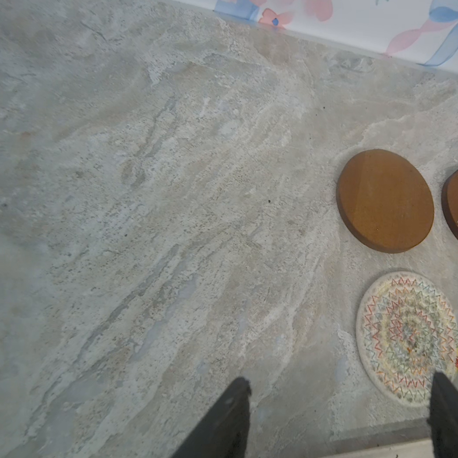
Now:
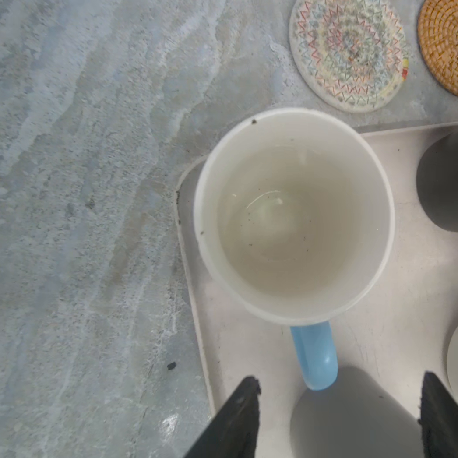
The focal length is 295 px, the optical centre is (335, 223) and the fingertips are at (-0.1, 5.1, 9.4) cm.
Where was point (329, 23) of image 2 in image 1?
[391, 315]
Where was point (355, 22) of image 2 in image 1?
[414, 312]
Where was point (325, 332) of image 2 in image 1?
out of view
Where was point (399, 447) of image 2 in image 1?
out of view
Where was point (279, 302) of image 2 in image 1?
out of view
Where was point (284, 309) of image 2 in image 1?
out of view
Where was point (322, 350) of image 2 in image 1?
out of view
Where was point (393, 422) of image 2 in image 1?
out of view
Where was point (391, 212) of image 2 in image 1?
out of view
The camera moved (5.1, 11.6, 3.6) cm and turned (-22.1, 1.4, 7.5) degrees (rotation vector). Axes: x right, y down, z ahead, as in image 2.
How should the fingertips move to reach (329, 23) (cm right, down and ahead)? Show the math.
Match in image 1: (391, 315)
Lens distortion: small, but non-square pixels can throw off triangulation
Estimated depth ≈ 23.8 cm
Right of the camera ≈ -0.5 cm
Down from the camera ≈ -15.1 cm
From the fingertips = (right, down, depth) − fingertips = (-0.5, -15.1, 23.8) − (-0.1, 5.1, 9.4) = (-0.4, -20.2, 14.4) cm
If I closed now, would that point be between the fingertips? no
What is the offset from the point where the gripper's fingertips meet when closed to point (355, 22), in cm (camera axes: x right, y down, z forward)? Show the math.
Match in image 1: (414, 312)
Lens distortion: small, but non-square pixels can throw off triangulation
Estimated depth ≈ 24.5 cm
Right of the camera ≈ 1.7 cm
Down from the camera ≈ -15.6 cm
From the fingertips = (right, down, depth) − fingertips = (1.7, -15.6, 24.5) − (-0.1, 5.1, 9.4) = (1.8, -20.7, 15.1) cm
If I closed now, would that point be between the fingertips? no
